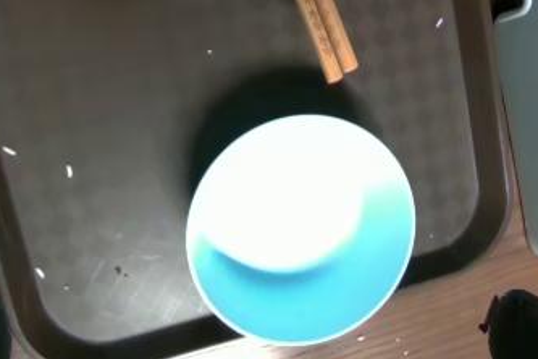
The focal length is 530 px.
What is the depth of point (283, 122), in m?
0.254
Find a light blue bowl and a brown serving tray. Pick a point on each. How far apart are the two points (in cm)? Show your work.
Light blue bowl: pixel (299, 306), depth ≈ 29.3 cm
Brown serving tray: pixel (109, 59), depth ≈ 28.2 cm
Offset in the image plane ≈ 17.1 cm
Depth offset = 29.3 - 28.2 = 1.1 cm
Straight-line distance = √(offset in the image plane² + depth offset²) = √(17.1² + 1.1²) = 17.1 cm
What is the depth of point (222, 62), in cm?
29.3
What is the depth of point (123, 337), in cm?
30.2
